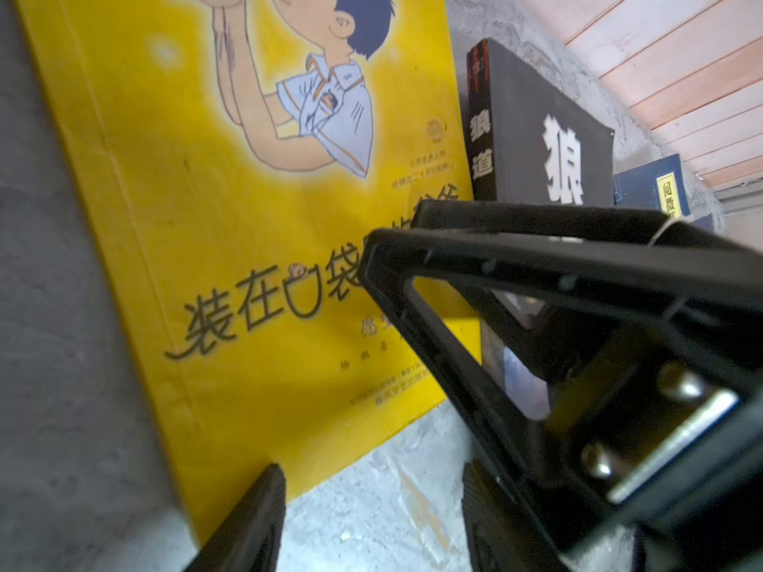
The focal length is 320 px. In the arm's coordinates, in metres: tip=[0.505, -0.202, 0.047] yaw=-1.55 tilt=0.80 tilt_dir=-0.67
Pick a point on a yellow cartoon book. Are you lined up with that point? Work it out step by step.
Yellow cartoon book: at (259, 126)
Spot straight below the gripper: (333, 447)
Offset right in the picture ≈ -0.033 m
Offset up in the picture ≈ 0.102 m
Picture right, in the arm's axes = (cos(yaw), sin(yaw)) = (cos(-1.55), sin(-1.55)) = (0.021, -1.000)
Picture up, in the arm's axes = (-sin(yaw), cos(yaw)) = (1.000, 0.021)
Move = offset right × picture right + offset up × picture up = -0.033 × (0.021, -1.000) + 0.102 × (1.000, 0.021) = (0.101, 0.035) m
Target = tip + move = (0.505, -0.202) + (0.101, 0.035) = (0.606, -0.167) m
Length of the move = √(0.101² + 0.035²) = 0.107 m
Lined up (within 0.02 m)? 0.107 ≥ 0.02, so no
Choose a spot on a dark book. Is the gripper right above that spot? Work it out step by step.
Dark book: at (539, 148)
Spot straight below the gripper: (333, 447)
Offset right in the picture ≈ 0.111 m
Offset up in the picture ≈ 0.132 m
Picture right, in the arm's axes = (cos(yaw), sin(yaw)) = (cos(-1.55), sin(-1.55)) = (0.021, -1.000)
Picture up, in the arm's axes = (-sin(yaw), cos(yaw)) = (1.000, 0.021)
Move = offset right × picture right + offset up × picture up = 0.111 × (0.021, -1.000) + 0.132 × (1.000, 0.021) = (0.134, -0.108) m
Target = tip + move = (0.505, -0.202) + (0.134, -0.108) = (0.639, -0.310) m
Length of the move = √(0.134² + (-0.108)²) = 0.172 m
Lined up (within 0.02 m)? 0.172 ≥ 0.02, so no
